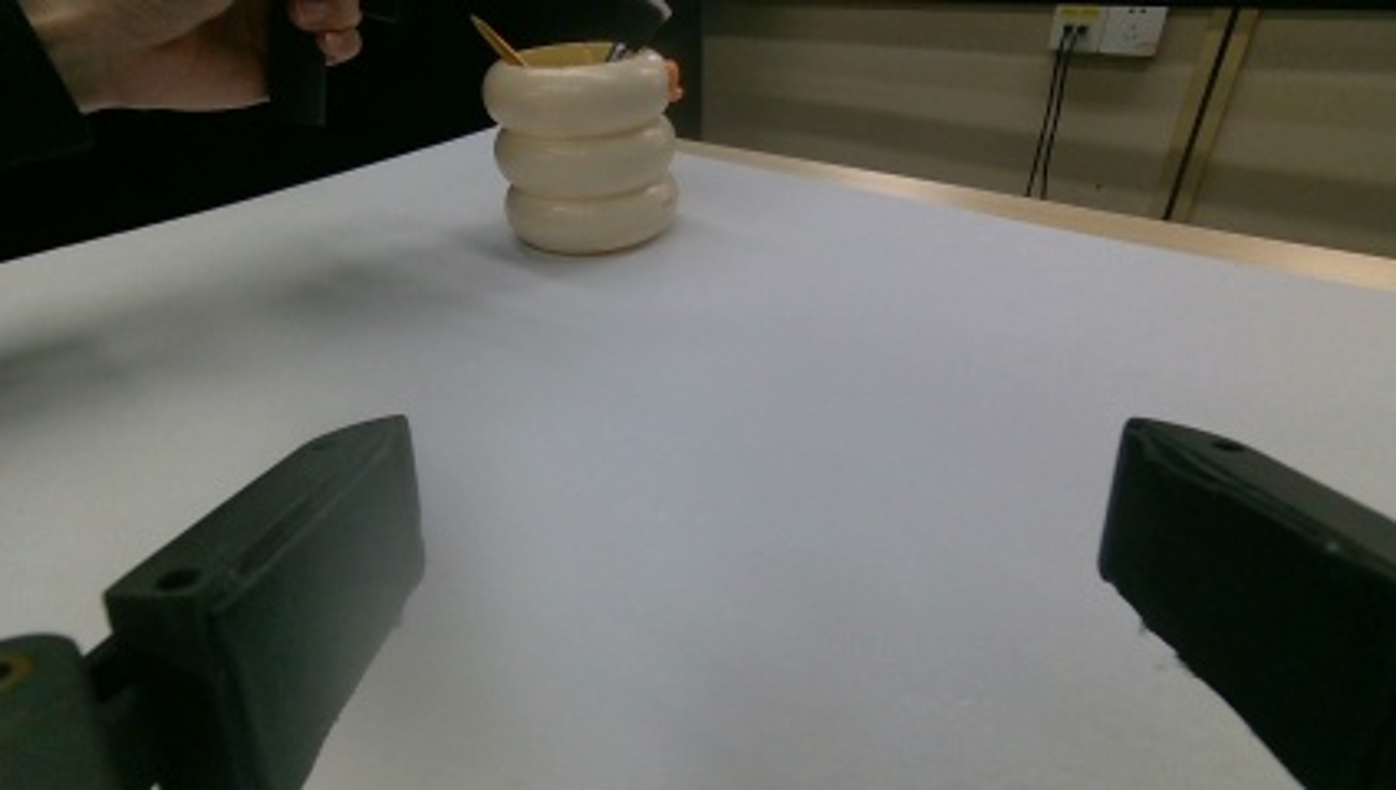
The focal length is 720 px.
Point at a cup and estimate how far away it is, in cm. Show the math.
Position in the image: (584, 139)
Edge pixels: (498, 157), (671, 138)
Span in pixels = sqrt((671 - 498)^2 + (157 - 138)^2) = 174 px
Physical span ≈ 9.5 cm
Distance = focal length * physical span / span in pixels = 720 * 9.5 / 174 = 39.3 cm
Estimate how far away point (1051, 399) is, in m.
0.269
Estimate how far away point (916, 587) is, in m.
0.198
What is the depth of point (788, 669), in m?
0.179
